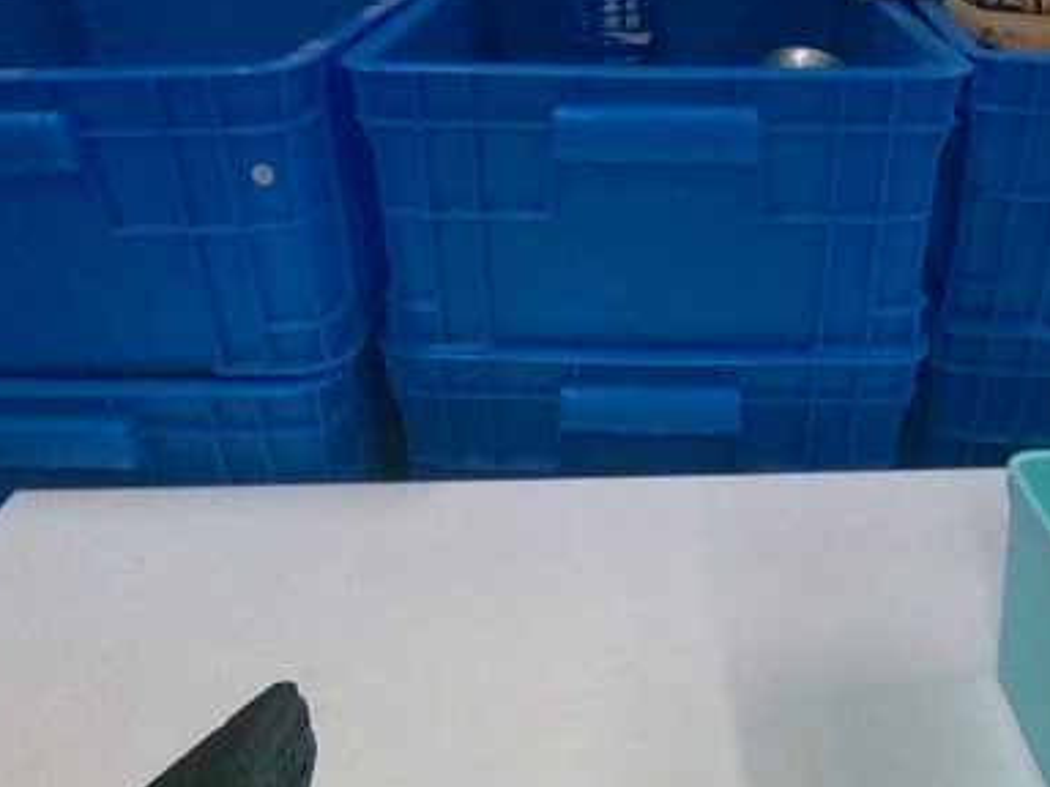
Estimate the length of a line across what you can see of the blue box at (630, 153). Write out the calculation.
Physical size ≈ 28.9 cm
Endpoints: (375, 153), (936, 153)
Size in pixels = 936 - 375 = 561 px
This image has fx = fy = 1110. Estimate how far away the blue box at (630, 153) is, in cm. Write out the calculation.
Depth = focal length · physical size / size in pixels = 1110 · 28.9 / 561 = 57.2 cm
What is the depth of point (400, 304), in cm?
61.3
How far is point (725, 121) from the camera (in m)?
0.542
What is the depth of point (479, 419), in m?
0.648
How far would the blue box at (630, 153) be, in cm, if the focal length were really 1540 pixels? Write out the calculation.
Depth = focal length · physical size / size in pixels = 1540 · 28.9 / 561 = 79.3 cm
